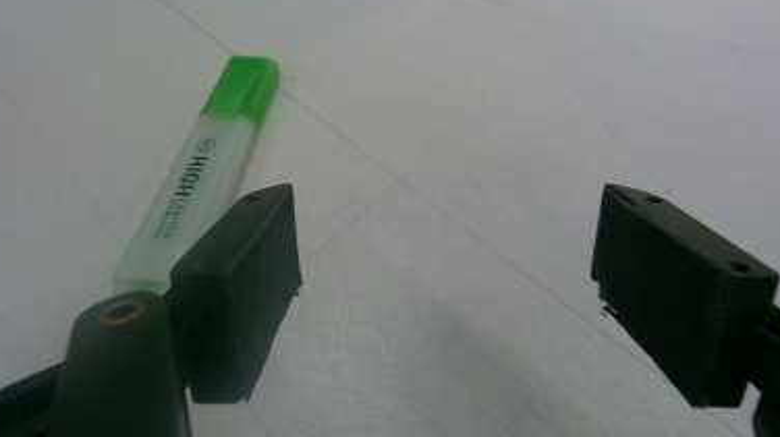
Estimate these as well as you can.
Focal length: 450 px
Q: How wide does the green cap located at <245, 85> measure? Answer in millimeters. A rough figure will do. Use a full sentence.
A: The true width of the green cap located at <245, 85> is 24 mm.
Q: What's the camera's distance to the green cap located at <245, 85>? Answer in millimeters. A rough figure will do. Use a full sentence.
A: The camera is separated from the green cap located at <245, 85> by 195 mm.
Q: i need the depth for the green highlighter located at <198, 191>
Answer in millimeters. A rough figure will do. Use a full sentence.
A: The camera's distance to the green highlighter located at <198, 191> comes out to 162 mm.
